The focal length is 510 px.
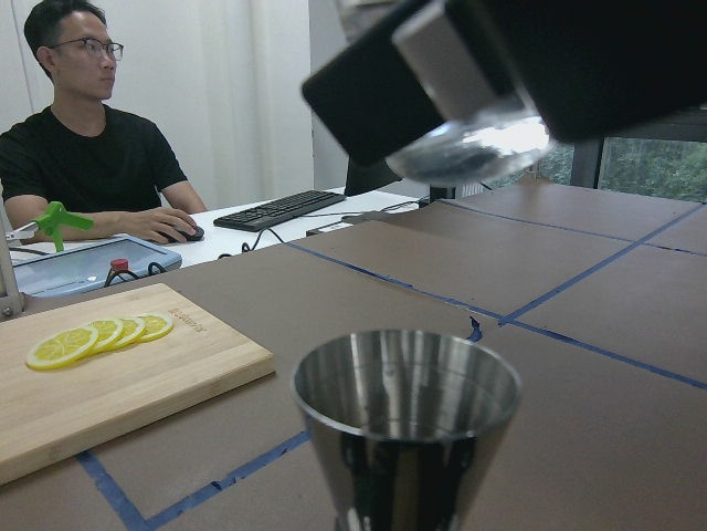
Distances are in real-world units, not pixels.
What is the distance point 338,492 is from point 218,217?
4.478ft

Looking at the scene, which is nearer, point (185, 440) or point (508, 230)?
point (185, 440)

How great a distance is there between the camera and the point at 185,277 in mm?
681

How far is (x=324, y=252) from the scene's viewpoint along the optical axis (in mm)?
777

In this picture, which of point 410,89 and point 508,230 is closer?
point 410,89

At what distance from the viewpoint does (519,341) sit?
505 mm

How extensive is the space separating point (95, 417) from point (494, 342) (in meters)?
0.35

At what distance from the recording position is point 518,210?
3.393 ft

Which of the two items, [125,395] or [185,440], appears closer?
[185,440]

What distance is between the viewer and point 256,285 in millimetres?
649

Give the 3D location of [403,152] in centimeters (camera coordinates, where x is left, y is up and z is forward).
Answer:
(-1.1, 2.5, 11.0)

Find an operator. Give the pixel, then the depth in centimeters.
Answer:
[83, 144], 140.4 centimeters

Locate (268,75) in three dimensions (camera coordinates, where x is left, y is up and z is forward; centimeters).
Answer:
(40.8, 92.2, 246.1)

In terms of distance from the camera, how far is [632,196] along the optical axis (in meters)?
1.16

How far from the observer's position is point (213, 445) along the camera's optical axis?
360 millimetres

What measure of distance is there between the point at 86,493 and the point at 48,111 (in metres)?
1.39

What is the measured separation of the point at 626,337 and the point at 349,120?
1.653ft

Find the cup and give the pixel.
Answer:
(474, 144)

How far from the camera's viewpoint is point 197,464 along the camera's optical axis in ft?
1.12
